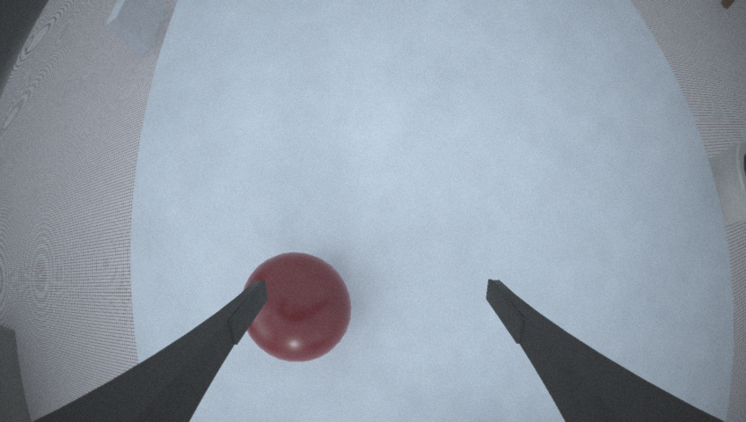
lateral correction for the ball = left
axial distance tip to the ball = 1.7 centimetres
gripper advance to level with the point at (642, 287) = 5.2 centimetres
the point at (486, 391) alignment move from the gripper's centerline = 8.1 centimetres to the right; 10.5 centimetres down
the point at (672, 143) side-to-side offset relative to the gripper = 29.6 centimetres to the right
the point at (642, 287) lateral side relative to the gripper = right
